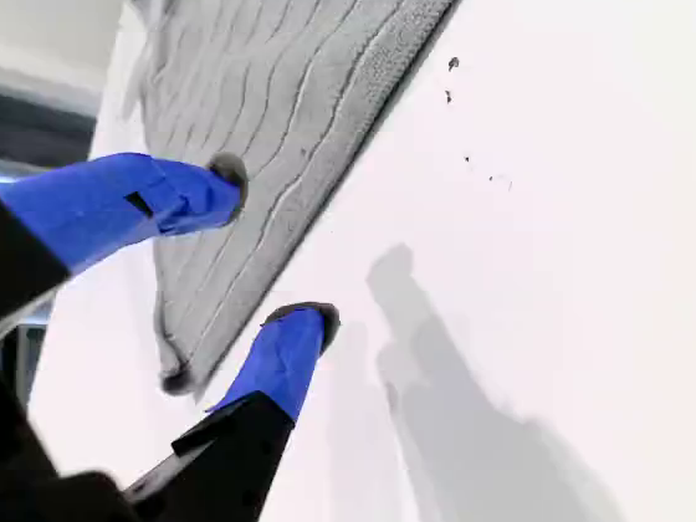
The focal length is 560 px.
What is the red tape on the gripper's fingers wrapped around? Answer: The tape is blue, not red.
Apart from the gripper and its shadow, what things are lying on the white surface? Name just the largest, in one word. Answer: Towel
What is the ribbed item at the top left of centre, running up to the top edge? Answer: A grey cloth
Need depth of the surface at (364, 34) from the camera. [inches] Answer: By my estimate, the surface at (364, 34) is 6.7 in from the camera.
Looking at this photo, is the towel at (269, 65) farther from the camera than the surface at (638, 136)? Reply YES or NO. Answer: YES
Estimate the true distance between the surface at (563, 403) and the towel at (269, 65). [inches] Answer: As the crow flies, the surface at (563, 403) to the towel at (269, 65) is 7.1 in.
